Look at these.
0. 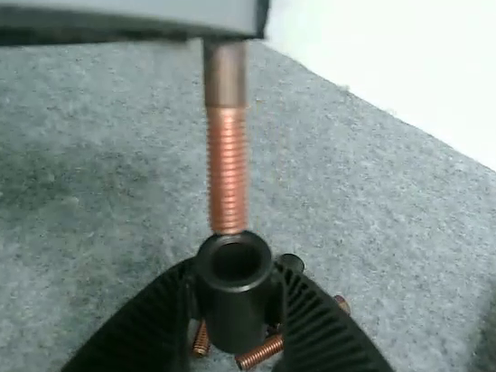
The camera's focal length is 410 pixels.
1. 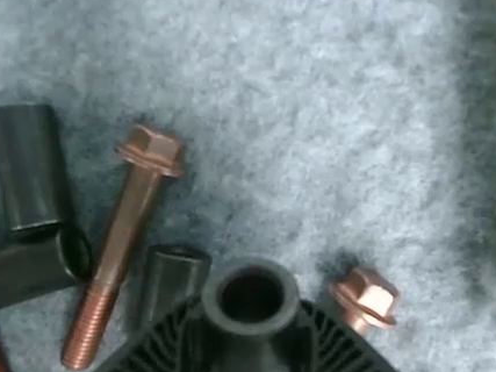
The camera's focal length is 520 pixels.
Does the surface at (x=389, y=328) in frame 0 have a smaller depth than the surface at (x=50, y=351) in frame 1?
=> no
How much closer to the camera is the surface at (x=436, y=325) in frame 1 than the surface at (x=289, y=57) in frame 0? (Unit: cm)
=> 39.5 cm
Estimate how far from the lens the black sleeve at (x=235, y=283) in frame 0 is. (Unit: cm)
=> roughly 10.3 cm
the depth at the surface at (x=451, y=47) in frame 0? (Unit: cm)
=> roughly 40.8 cm
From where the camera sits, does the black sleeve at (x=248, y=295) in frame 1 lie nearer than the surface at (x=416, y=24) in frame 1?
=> yes
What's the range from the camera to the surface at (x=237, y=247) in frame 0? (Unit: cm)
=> roughly 10.9 cm
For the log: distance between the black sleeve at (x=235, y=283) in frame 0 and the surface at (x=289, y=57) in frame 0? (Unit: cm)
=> roughly 47.9 cm
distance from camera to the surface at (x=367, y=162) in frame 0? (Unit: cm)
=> roughly 39.2 cm
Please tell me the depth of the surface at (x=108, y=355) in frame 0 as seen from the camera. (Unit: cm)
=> roughly 8.3 cm
